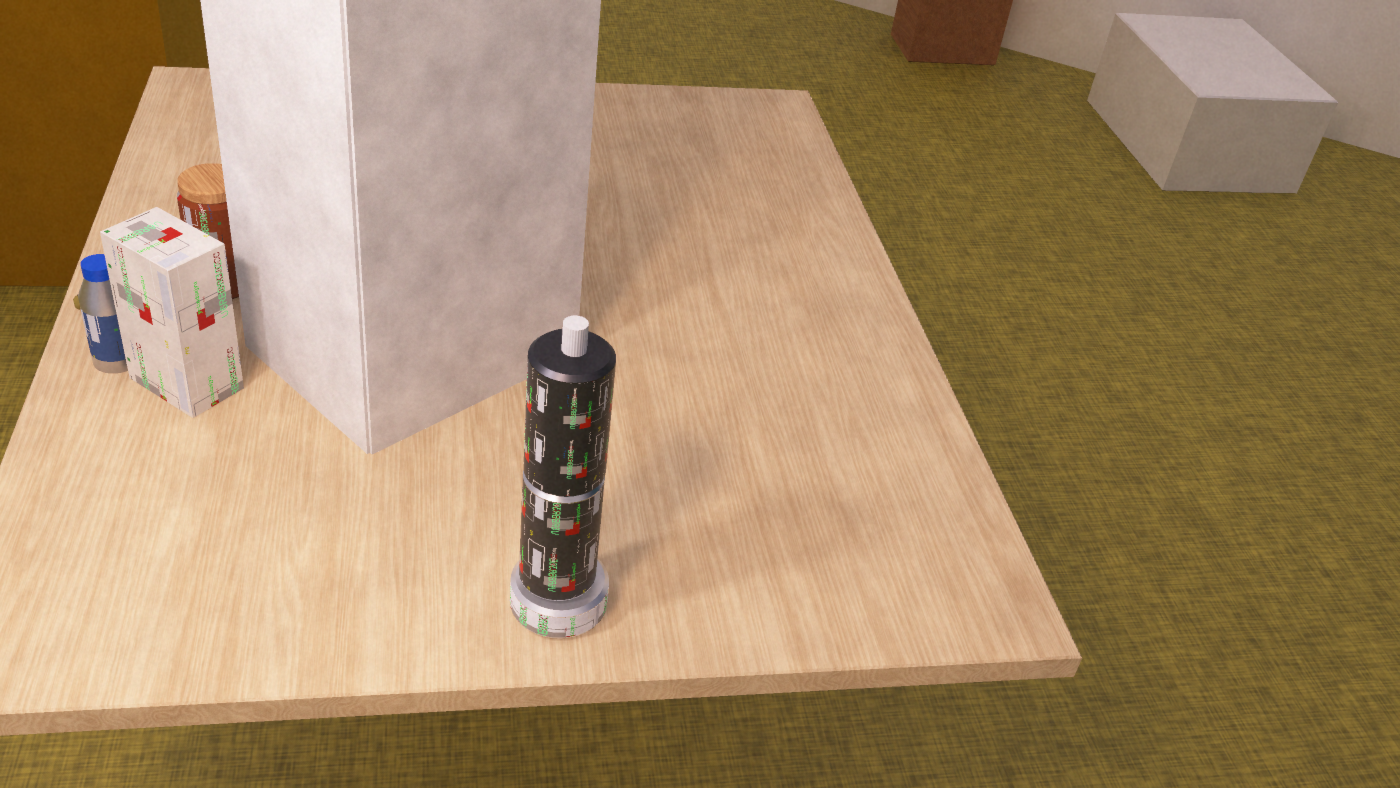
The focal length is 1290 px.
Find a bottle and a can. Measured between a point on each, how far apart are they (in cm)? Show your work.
Bottle: at (101, 316), depth ~ 126.6 cm
Can: at (568, 415), depth ~ 96.1 cm
Offset across the image ~ 49.7 cm
Depth offset = 126.6 - 96.1 = 30.5 cm
Total distance = sqrt(offset across the image**2 + depth offset**2) = sqrt(49.7**2 + 30.5**2) = 58.3 cm
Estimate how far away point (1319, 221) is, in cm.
330.2
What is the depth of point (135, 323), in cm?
124.4
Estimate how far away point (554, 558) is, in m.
1.057
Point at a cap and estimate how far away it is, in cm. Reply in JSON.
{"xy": [575, 336], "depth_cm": 94.7}
